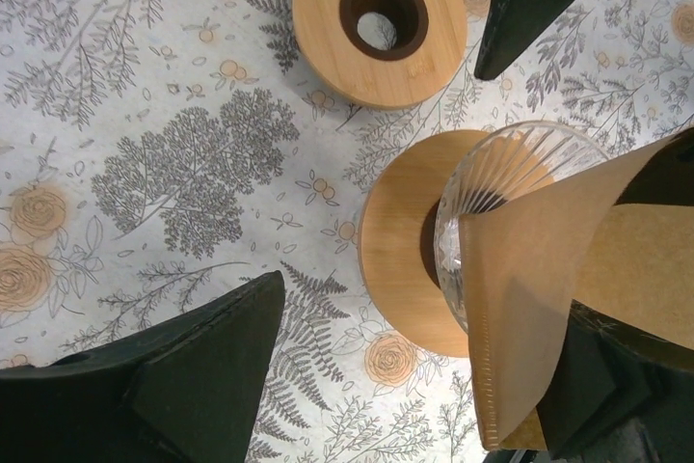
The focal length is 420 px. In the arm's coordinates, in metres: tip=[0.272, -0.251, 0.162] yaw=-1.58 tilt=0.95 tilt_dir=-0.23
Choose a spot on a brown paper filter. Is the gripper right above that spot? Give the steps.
Brown paper filter: at (515, 357)
Spot straight below the gripper: (368, 279)
Error right in the image ≈ 0.027 m
Error up in the image ≈ -0.020 m
Image right, in the arm's axes = (cos(yaw), sin(yaw)) = (cos(-1.58), sin(-1.58)) = (-0.009, -1.000)
Image up, in the arm's axes = (-sin(yaw), cos(yaw)) = (1.000, -0.009)
Move = error right * image right + error up * image up = 0.027 * (-0.009, -1.000) + (-0.020) * (1.000, -0.009) = (-0.020, -0.027) m
Goal = tip + move = (0.272, -0.251) + (-0.020, -0.027) = (0.252, -0.278) m
Distance to move = sqrt((-0.020)^2 + (-0.027)^2) = 0.034 m
Lined up (within 0.02 m)? 0.034 >= 0.02, so no
